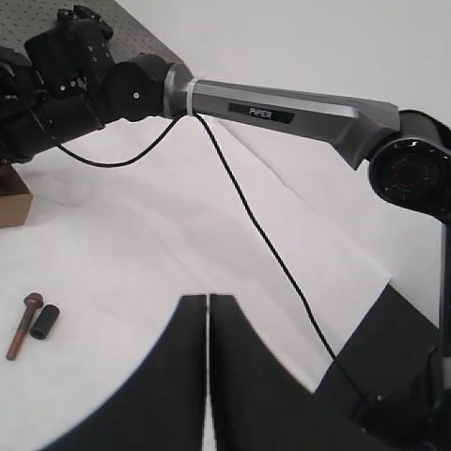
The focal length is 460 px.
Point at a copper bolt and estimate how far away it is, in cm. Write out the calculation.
Position in the image: (34, 301)
Edge pixels: (5, 357), (38, 294)
Size in the image = √((38 − 5)² + (357 − 294)²) = 71 px
Real size ≈ 6.9 cm
Depth = focal length × real size ÷ size in the image = 460 × 6.9 ÷ 71 = 44.7 cm
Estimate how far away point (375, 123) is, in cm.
39.4
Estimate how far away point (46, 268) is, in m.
0.54
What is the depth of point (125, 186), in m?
0.71
